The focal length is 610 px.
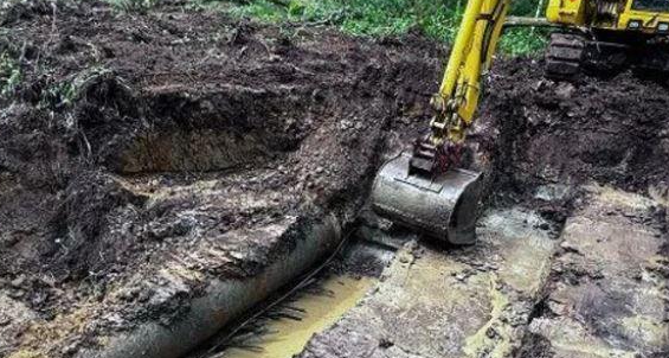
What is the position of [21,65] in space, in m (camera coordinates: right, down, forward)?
(-2.84, -1.02, 5.59)

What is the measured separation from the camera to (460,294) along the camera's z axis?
500 cm

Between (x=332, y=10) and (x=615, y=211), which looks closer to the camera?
(x=615, y=211)

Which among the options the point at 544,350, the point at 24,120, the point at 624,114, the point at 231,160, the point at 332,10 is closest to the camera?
the point at 544,350

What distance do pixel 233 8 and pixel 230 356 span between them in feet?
24.0

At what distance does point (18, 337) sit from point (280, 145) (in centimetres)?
313

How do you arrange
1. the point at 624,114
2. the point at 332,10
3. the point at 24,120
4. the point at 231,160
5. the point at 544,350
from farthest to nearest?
the point at 332,10
the point at 624,114
the point at 231,160
the point at 24,120
the point at 544,350

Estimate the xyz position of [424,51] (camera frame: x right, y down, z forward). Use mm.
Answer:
(1306, -1835, 8848)

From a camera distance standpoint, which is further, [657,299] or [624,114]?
[624,114]

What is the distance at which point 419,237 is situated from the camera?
5608 millimetres

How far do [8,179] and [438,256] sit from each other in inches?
142

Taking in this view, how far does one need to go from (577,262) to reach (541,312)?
0.66 meters

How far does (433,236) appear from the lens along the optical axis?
5.39 meters

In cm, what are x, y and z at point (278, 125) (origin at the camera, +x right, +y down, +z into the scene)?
(-58, -55, 634)

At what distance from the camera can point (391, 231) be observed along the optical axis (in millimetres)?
5994

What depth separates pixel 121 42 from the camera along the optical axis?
22.3 feet

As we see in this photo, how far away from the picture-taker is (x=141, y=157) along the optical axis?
5.40 metres

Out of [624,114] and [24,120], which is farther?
[624,114]

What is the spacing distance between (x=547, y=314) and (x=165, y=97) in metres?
3.79

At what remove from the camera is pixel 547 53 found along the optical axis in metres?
8.70

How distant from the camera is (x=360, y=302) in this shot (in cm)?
476

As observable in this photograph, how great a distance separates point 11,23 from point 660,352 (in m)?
7.02

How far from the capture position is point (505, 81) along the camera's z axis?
325 inches
